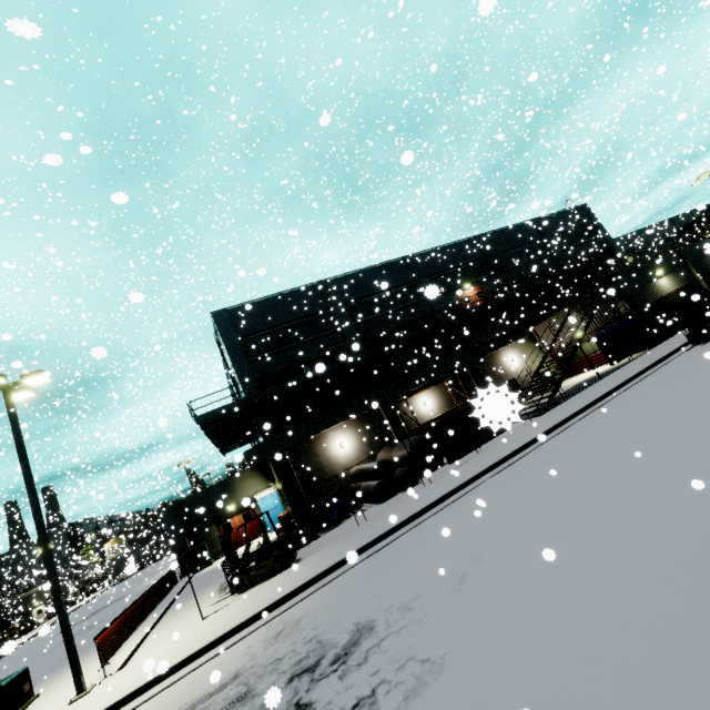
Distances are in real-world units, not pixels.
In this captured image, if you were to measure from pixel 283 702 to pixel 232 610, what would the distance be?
647 cm

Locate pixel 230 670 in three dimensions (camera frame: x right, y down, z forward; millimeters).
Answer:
(-2731, 6908, 7770)

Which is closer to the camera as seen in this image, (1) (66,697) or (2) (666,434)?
(2) (666,434)

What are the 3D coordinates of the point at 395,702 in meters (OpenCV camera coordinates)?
(0.52, 4.45, 4.55)

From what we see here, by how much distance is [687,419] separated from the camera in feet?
29.3

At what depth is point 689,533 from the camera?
4945 mm

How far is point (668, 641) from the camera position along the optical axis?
11.7 feet

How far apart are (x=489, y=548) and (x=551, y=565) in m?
1.74

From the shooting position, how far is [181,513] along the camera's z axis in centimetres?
2656

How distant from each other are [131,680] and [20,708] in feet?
20.6

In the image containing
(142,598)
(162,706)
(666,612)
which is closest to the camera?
(666,612)

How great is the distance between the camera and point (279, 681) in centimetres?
638

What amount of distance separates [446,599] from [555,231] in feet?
130

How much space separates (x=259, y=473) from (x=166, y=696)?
69.5 ft

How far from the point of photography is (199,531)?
26438 millimetres

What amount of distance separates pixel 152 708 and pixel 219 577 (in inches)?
473

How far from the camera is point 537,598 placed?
17.0 ft

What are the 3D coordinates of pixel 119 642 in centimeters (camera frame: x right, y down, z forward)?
(-897, 1095, 1351)

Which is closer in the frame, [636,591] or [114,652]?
[636,591]

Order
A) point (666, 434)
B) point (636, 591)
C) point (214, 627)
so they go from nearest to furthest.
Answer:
point (636, 591)
point (666, 434)
point (214, 627)

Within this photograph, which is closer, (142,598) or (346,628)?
(346,628)

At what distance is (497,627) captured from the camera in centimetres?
498

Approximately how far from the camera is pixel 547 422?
15.6m
